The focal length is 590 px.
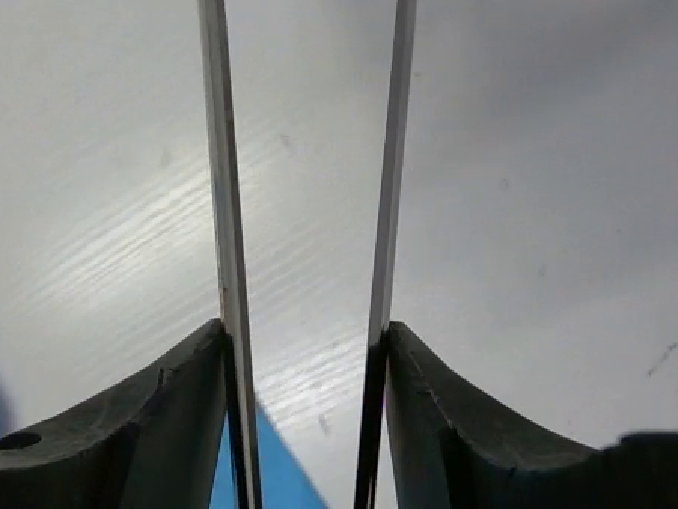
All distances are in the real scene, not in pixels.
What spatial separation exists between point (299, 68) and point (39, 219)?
0.137 m

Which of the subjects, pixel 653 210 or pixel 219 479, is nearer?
pixel 653 210

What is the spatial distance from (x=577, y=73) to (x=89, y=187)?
0.679 feet

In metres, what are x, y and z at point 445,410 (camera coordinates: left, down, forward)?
(-0.016, 0.023, 0.088)

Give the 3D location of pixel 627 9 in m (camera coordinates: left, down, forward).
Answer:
(-0.105, -0.089, 0.216)

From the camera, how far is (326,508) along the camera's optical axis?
0.290 m

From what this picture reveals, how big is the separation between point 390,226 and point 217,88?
0.091 metres

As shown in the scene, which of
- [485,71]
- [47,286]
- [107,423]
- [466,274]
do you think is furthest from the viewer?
[47,286]

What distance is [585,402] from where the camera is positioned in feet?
0.851

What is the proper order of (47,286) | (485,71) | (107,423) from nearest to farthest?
1. (107,423)
2. (485,71)
3. (47,286)

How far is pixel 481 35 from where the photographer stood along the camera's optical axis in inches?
8.85

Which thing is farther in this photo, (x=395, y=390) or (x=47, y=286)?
(x=47, y=286)

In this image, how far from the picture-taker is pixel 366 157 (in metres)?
0.242

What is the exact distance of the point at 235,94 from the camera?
0.241 meters

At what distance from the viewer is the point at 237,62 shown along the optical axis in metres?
0.238

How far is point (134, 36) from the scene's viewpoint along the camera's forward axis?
0.786ft

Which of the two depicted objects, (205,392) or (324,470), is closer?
(205,392)

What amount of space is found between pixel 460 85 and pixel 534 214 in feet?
0.196

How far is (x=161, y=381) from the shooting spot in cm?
10.1

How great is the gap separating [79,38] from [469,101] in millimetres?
161

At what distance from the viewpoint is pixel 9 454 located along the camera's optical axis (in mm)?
67

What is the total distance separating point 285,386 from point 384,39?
0.515ft

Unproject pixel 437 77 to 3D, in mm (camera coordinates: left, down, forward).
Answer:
(-38, -69, 231)
